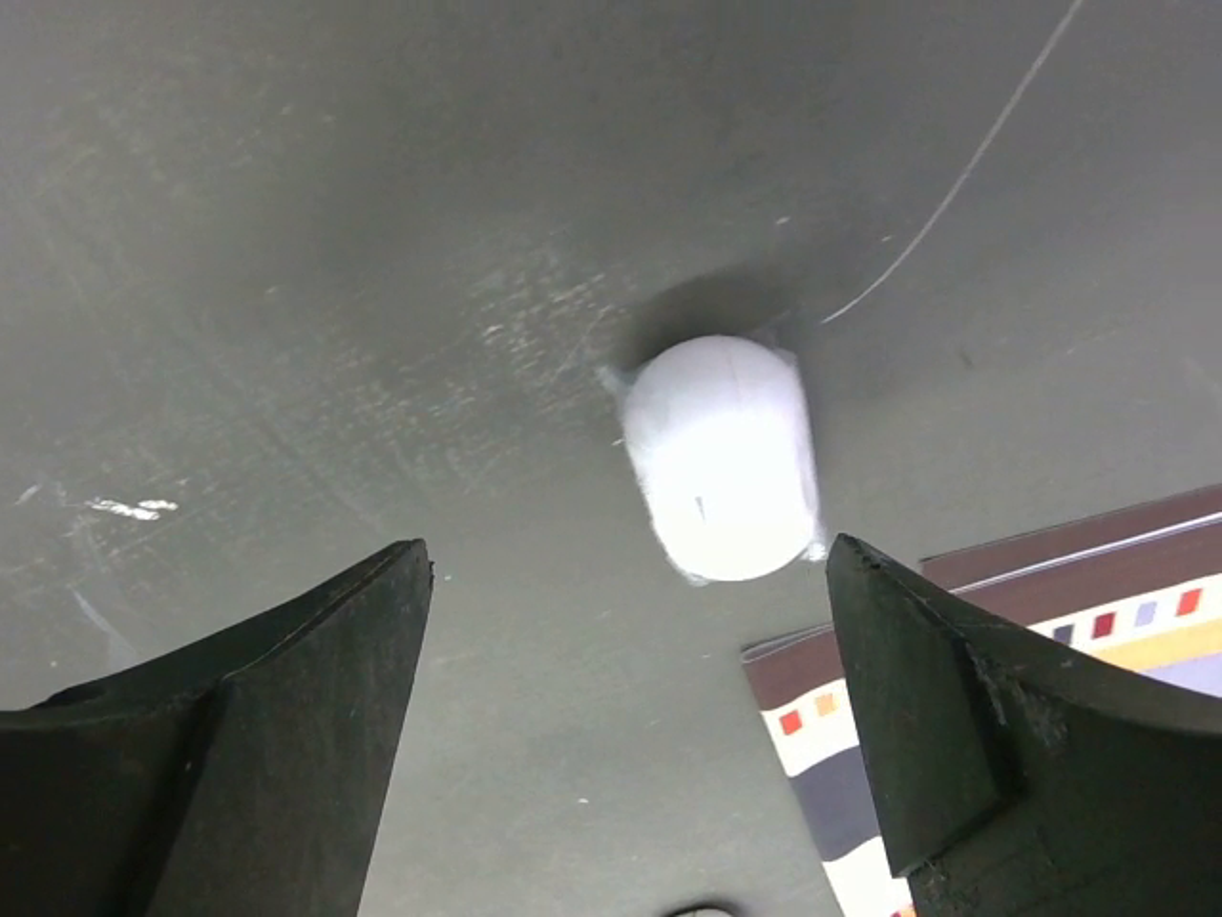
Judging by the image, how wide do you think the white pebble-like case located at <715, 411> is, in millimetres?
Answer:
About 38 millimetres
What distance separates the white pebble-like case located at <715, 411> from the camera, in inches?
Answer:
About 5.9 inches
